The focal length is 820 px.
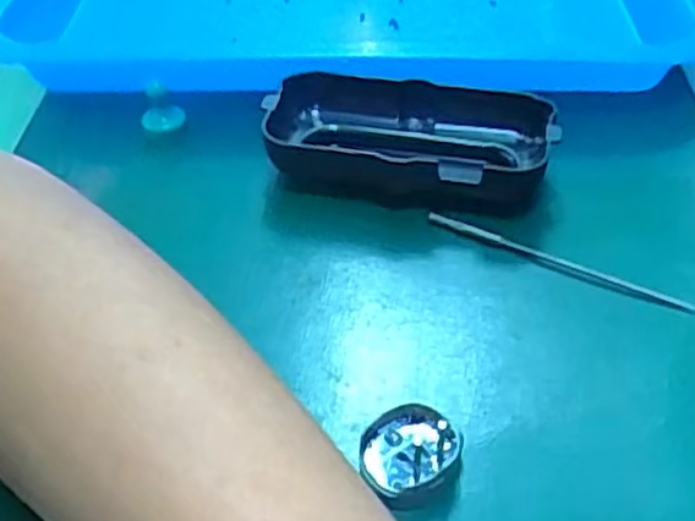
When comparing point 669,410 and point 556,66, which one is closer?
point 669,410

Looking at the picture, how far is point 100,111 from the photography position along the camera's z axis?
0.37 m

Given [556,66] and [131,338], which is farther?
[556,66]

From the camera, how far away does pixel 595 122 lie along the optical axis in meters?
0.35

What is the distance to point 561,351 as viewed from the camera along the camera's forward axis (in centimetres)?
26.0

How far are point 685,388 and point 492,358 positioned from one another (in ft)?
0.19

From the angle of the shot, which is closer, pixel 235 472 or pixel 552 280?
pixel 235 472

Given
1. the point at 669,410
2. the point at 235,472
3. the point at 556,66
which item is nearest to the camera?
the point at 235,472

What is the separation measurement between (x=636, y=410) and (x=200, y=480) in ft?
0.46

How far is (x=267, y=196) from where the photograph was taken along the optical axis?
32.6 cm

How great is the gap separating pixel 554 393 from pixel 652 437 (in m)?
0.03

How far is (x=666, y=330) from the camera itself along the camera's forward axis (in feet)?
0.86

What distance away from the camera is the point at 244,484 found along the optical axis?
0.542 feet

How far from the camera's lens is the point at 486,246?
11.79 inches

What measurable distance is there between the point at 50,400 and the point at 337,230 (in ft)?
0.50

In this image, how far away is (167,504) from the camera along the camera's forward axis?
16.3 cm

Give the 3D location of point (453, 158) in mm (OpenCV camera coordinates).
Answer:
(42, -41, 324)

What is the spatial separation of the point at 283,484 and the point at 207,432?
0.02m

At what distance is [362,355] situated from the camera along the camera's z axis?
0.27 meters

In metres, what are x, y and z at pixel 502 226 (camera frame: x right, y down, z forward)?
(0.058, -0.013, 0.302)

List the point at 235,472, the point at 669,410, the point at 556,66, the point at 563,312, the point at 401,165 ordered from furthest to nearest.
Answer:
the point at 556,66
the point at 401,165
the point at 563,312
the point at 669,410
the point at 235,472

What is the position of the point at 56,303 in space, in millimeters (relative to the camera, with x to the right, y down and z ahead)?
(-67, 10, 191)
